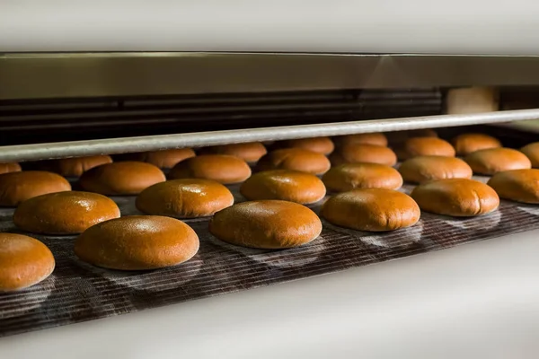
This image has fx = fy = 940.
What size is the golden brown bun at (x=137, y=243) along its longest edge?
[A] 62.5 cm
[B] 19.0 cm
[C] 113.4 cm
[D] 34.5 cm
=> [B] 19.0 cm
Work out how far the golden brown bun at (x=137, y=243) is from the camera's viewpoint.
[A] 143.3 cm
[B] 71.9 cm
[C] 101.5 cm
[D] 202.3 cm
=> [A] 143.3 cm
